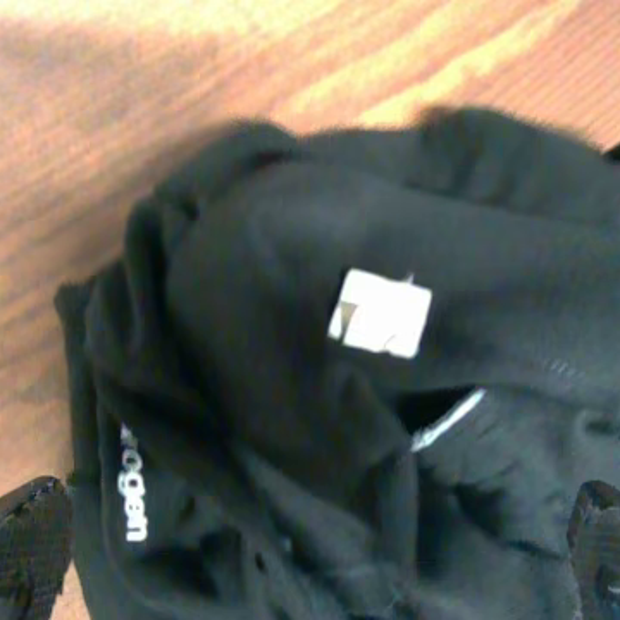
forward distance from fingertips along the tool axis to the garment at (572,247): 10.7cm.
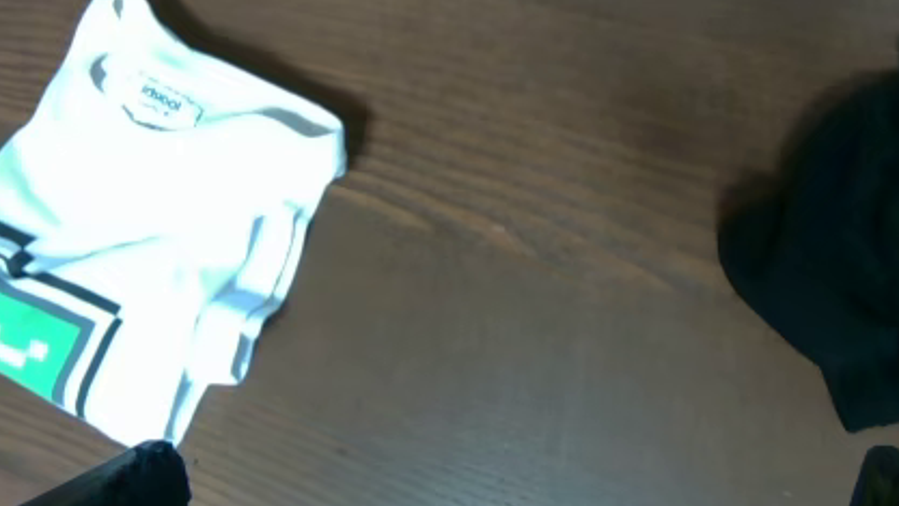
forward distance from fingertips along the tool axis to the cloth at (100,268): 24.9cm.
